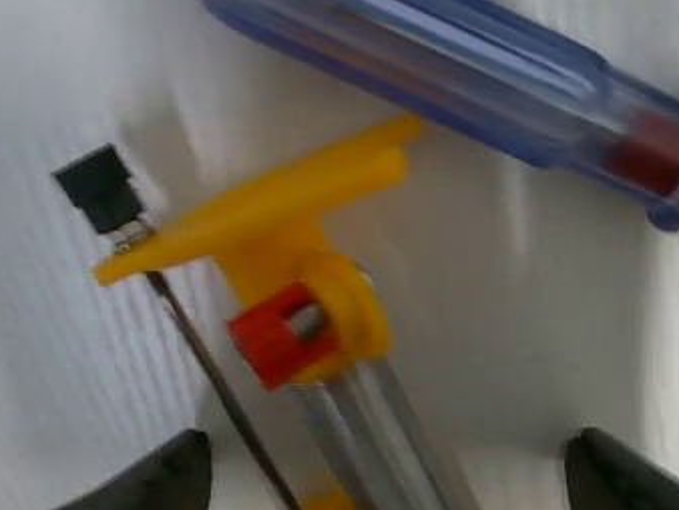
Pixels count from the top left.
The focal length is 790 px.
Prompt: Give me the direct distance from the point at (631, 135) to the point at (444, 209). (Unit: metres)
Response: 0.032 metres.

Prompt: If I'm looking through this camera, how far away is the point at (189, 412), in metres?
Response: 0.146 metres.

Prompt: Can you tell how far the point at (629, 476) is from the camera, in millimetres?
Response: 111 millimetres.

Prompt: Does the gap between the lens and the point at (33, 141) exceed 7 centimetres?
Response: Yes.

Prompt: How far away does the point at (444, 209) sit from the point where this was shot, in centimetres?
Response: 13.0 centimetres.

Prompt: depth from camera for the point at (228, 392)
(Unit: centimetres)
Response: 14.2 centimetres.

